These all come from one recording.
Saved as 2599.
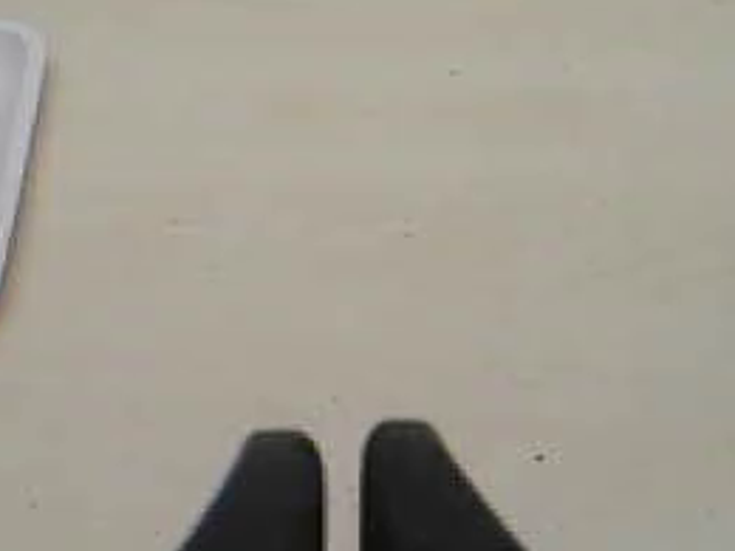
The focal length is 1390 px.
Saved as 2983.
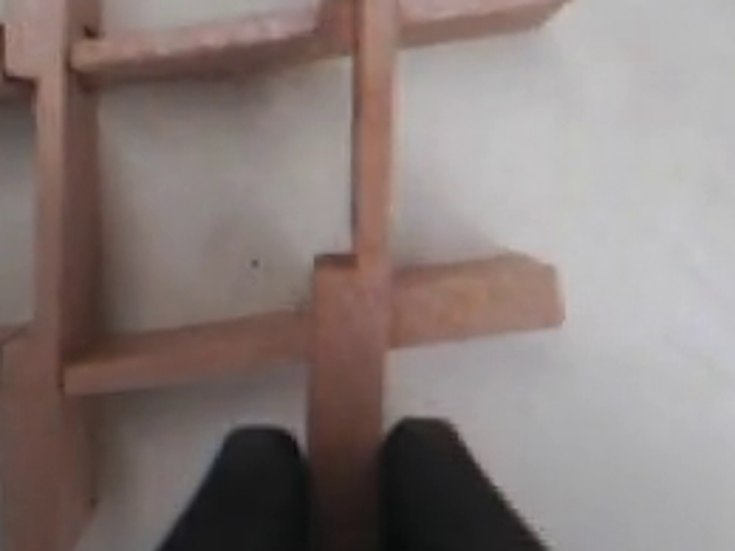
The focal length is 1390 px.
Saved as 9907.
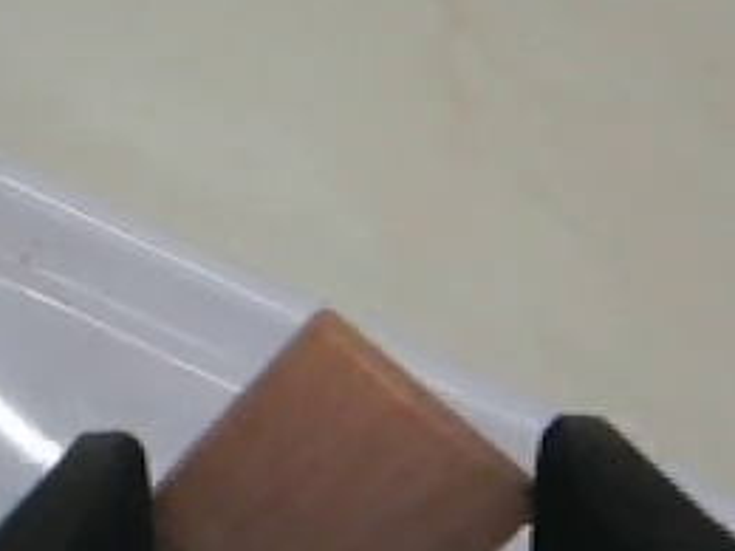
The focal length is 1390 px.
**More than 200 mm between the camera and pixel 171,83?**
Yes

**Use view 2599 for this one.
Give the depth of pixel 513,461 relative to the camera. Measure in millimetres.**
360

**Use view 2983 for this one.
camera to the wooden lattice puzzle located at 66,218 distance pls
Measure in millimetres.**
139

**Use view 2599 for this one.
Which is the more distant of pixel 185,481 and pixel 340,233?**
pixel 340,233

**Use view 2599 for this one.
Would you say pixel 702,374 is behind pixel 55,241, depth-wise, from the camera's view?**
No

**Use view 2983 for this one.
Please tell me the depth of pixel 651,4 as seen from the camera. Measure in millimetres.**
161

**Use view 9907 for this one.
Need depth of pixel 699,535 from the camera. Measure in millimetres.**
96

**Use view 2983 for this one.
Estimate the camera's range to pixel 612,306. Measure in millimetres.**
164

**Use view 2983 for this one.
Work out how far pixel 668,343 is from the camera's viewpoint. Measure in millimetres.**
165

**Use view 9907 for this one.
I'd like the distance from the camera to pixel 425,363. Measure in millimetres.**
272

